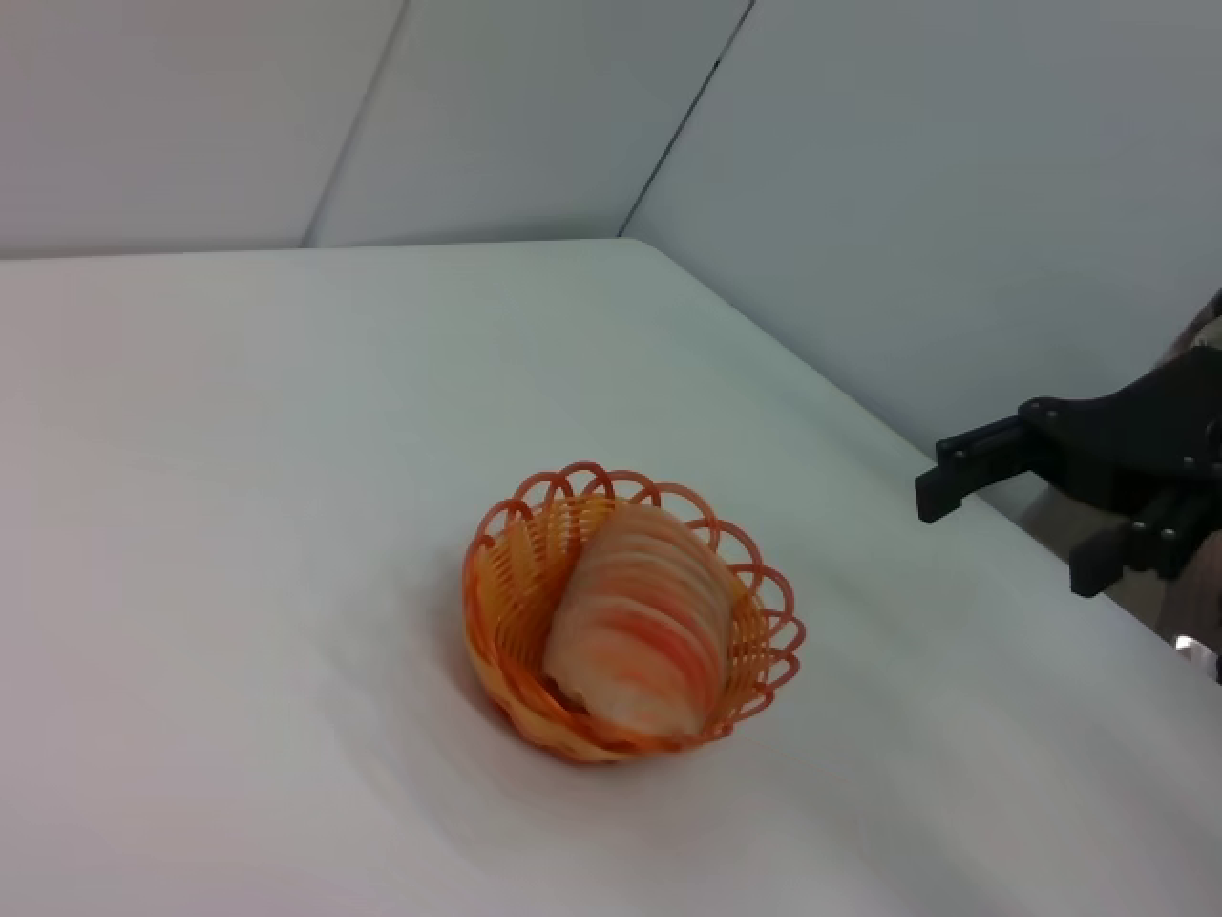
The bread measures 7.1 cm across.
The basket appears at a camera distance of 46.0 cm.
